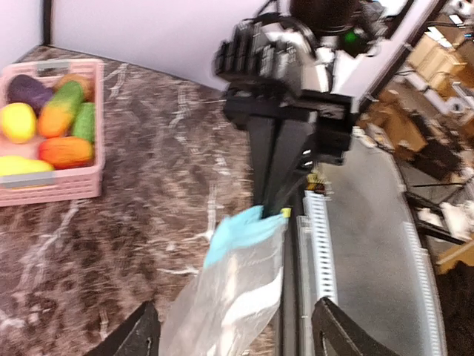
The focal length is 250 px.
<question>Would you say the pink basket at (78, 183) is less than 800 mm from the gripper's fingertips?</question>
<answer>yes</answer>
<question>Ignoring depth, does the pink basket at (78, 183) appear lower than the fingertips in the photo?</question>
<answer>no</answer>
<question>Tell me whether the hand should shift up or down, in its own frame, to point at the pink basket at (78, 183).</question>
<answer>down</answer>
